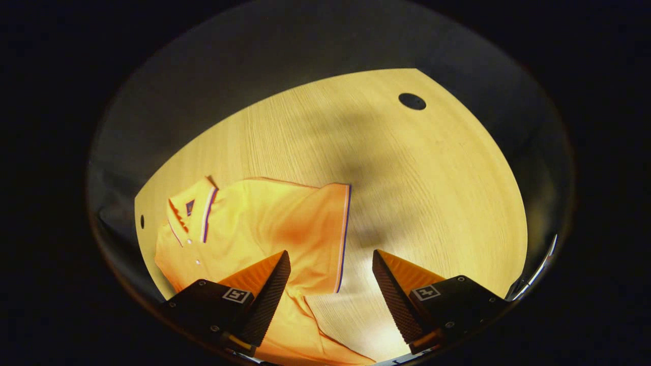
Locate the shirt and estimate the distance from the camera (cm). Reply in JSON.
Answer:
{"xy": [265, 223], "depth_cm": 21.3}

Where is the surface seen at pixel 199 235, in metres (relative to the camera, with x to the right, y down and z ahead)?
(-0.218, 0.092, 0.209)

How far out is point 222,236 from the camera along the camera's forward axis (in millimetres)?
206

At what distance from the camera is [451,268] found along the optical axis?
0.160m

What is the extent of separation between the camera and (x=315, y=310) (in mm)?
169

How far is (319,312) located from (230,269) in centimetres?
15.1

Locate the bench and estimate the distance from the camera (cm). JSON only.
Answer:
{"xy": [407, 178], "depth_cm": 20.8}

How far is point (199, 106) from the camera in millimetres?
212

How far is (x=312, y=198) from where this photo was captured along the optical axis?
21.6 centimetres

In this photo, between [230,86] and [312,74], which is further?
[312,74]

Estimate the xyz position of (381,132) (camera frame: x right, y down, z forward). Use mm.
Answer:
(88, -99, 234)

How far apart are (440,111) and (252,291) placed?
16.05 inches

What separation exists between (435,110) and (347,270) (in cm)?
35.6

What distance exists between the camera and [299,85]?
0.938 feet

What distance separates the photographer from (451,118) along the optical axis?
9.05 inches

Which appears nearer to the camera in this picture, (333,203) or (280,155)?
(333,203)

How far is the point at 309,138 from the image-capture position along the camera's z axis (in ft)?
0.803

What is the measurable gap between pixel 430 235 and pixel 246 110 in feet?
1.393
